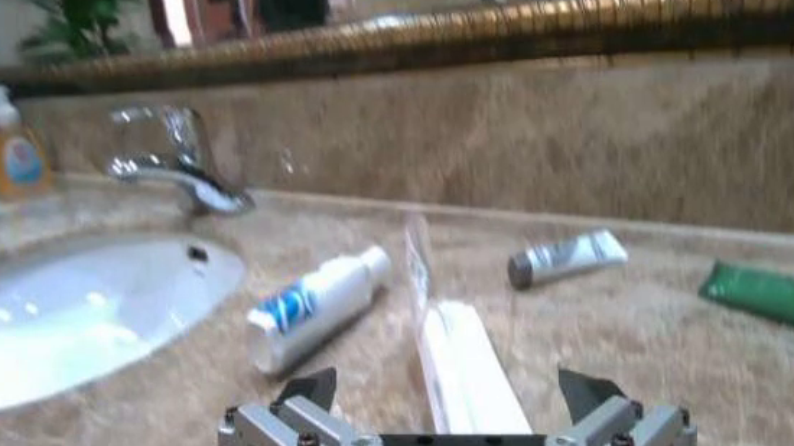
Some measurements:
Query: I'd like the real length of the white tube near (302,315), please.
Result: 13.8 cm
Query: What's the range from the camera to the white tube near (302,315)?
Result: 34.9 cm
